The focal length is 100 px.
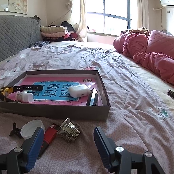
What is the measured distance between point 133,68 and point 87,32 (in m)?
2.255

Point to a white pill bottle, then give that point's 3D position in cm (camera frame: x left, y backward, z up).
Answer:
(24, 96), at (15.5, -22.8, -2.1)

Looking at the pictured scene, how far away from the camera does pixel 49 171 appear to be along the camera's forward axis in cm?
10.8

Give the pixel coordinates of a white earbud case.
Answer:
(79, 90)

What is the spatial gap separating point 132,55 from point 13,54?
1233 mm

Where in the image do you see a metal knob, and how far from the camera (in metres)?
[69,130], 0.163 metres

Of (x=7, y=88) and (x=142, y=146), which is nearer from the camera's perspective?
(x=142, y=146)

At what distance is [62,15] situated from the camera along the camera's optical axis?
2.284 m

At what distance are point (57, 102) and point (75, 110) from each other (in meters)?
0.076

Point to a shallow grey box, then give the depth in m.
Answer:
[53,110], 0.197 m

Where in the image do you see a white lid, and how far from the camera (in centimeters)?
(31, 129), 16.4 centimeters

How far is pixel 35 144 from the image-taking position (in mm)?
73

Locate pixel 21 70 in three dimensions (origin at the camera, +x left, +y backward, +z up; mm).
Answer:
(323, -448, 95)

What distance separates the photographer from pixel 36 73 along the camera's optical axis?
39.1 cm

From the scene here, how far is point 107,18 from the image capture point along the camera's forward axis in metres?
2.952

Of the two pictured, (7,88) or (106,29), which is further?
(106,29)

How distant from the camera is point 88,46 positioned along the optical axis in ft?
3.551

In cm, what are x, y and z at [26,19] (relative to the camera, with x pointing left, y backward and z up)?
(86.7, -118.2, 111.7)

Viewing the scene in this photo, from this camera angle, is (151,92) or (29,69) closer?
(151,92)

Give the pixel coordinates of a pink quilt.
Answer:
(172, 63)

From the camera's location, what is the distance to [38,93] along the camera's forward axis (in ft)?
0.927

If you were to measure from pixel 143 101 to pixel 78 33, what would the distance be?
2556 millimetres

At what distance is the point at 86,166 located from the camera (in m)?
0.124
